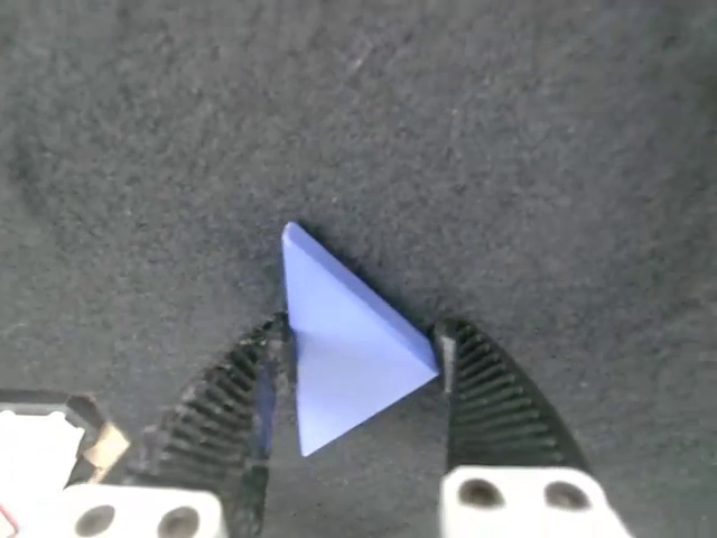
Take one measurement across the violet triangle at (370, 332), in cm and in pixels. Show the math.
Actual size ≈ 3.0 cm
Opposite edges: (296, 339), (414, 328)
Size in pixels = √((414 − 296)² + (339 − 328)²) = 119 px
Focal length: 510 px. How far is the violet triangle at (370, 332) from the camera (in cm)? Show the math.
Distance from the camera = focal length × actual size ÷ size in pixels = 510 × 3.0 ÷ 119 = 12.9 cm
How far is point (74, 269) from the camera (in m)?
0.13
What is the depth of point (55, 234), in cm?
12.1
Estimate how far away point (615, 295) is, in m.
0.12
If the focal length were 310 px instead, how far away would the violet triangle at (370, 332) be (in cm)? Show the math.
Distance from the camera = focal length × actual size ÷ size in pixels = 310 × 3.0 ÷ 119 = 7.8 cm
